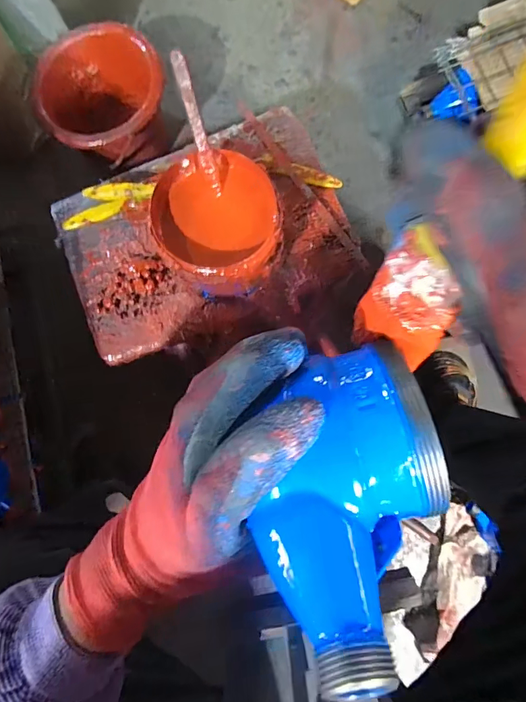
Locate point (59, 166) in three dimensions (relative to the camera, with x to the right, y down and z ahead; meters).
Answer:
(-0.436, -0.395, 0.886)

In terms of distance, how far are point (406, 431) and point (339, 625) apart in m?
0.068

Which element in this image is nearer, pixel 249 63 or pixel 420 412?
pixel 420 412

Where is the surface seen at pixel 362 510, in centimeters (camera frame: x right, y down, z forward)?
(3.6, 5.8, 14.9)

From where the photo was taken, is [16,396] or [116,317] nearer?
[116,317]

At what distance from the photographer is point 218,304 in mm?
556

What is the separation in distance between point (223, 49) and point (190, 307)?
64.0cm

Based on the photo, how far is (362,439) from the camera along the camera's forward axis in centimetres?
15.2

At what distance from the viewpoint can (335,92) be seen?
0.820 metres

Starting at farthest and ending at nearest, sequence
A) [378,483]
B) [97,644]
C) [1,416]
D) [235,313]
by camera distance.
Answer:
[1,416]
[235,313]
[97,644]
[378,483]

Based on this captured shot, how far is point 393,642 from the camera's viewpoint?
2.096ft

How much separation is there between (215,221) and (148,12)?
743 millimetres

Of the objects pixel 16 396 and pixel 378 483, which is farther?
pixel 16 396

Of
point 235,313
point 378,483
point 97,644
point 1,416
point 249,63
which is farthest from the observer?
point 249,63

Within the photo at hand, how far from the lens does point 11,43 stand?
0.730 meters

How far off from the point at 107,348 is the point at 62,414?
0.245m

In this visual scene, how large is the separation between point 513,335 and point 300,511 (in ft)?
0.302

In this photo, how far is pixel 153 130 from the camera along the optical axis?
71.0 centimetres

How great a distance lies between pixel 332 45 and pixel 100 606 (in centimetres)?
100.9

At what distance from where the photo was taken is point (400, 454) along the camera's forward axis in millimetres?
149

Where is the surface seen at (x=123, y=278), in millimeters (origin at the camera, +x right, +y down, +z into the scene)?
(-194, -101, 573)

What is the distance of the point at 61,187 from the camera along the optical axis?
89.7cm

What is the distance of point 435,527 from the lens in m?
0.673
